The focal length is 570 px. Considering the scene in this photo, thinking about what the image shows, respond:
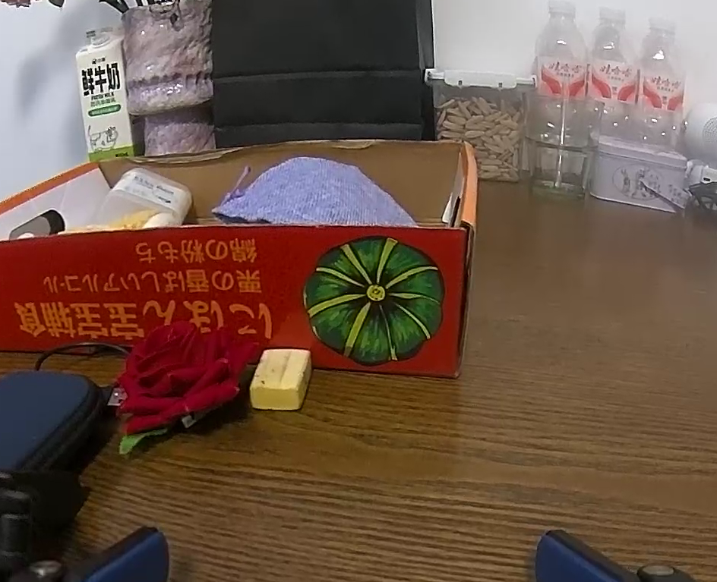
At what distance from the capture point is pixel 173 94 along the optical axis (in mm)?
683

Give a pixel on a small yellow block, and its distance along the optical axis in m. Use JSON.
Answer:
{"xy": [281, 379], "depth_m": 0.240}

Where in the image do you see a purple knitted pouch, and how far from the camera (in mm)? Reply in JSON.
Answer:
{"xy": [316, 198], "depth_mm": 340}

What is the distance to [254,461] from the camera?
0.687 feet

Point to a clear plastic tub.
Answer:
[147, 198]

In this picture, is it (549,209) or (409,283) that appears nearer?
(409,283)

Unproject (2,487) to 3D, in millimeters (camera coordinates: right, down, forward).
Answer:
(-108, 54, 138)

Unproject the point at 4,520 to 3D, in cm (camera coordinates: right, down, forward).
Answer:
(-10.2, 6.0, 12.8)

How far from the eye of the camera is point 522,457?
0.681 feet

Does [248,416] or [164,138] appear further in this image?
[164,138]

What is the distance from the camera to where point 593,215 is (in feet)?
1.702

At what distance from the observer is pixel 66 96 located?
857 millimetres

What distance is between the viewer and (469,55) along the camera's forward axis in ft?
2.276

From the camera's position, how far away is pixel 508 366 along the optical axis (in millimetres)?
267

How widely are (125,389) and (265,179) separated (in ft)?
0.602

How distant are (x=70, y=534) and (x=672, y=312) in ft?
1.161

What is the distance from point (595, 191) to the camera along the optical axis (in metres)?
0.588

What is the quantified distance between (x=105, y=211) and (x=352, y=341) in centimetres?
26.0

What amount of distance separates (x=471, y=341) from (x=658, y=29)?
0.567 m

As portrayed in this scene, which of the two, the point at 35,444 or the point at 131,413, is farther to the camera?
the point at 131,413
